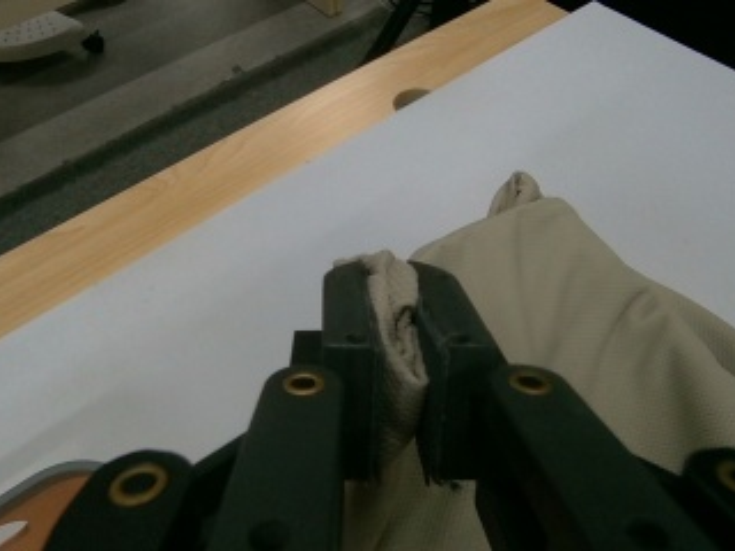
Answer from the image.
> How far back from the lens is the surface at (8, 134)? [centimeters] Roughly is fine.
131 centimeters.
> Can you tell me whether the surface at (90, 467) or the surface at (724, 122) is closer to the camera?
The surface at (90, 467).
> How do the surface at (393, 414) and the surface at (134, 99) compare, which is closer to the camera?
The surface at (393, 414).
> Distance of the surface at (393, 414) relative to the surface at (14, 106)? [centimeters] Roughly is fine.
173 centimeters.
